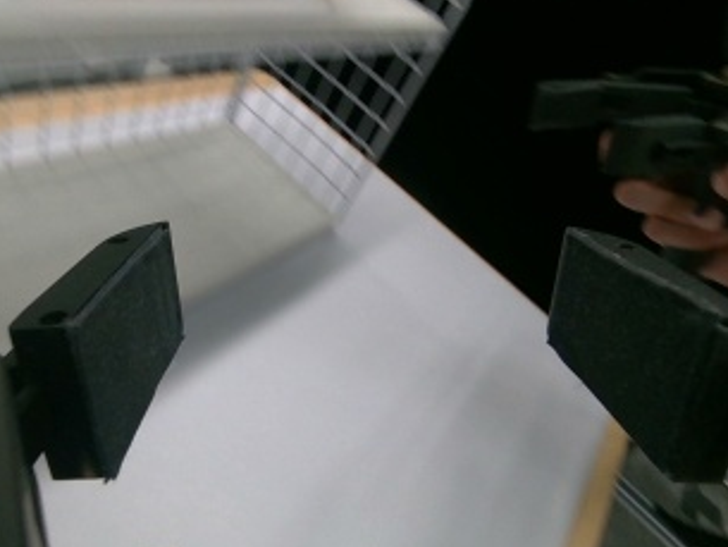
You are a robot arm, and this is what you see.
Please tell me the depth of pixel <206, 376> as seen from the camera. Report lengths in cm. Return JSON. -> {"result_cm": 32.5}
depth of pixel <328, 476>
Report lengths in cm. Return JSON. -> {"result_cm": 31.9}
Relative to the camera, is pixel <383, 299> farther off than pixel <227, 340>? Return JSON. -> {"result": true}
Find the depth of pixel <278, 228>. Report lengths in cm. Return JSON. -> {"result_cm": 43.3}
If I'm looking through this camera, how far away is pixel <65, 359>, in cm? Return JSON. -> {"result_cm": 6.7}
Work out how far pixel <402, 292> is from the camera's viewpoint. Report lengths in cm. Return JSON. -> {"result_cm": 47.6}
